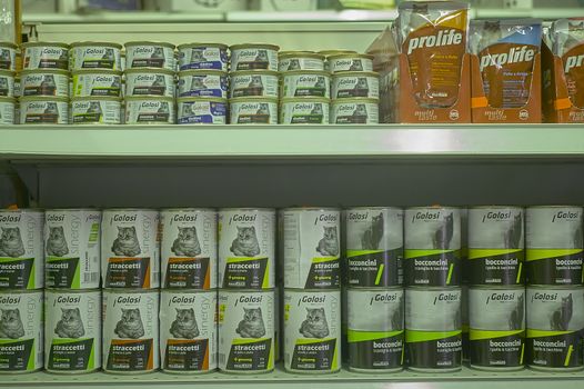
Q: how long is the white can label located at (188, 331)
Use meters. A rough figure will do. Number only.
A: 0.1
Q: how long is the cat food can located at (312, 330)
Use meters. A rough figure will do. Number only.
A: 0.1
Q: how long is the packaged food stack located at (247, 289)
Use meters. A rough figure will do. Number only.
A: 0.2
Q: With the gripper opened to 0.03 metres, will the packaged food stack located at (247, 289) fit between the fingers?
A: No
